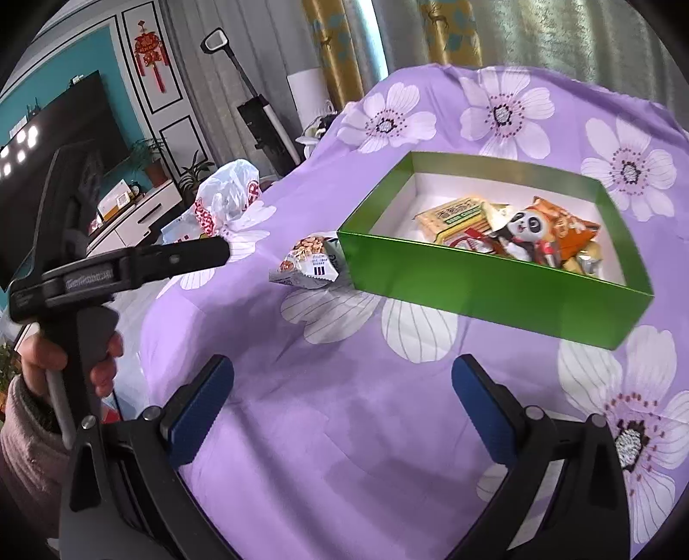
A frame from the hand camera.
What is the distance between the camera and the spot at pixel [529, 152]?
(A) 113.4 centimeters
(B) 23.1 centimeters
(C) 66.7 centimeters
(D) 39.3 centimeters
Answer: D
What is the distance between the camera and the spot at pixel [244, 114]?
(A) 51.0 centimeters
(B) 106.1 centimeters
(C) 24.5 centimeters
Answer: B
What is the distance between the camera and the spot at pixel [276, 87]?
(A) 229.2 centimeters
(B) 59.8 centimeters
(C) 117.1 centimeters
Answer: C
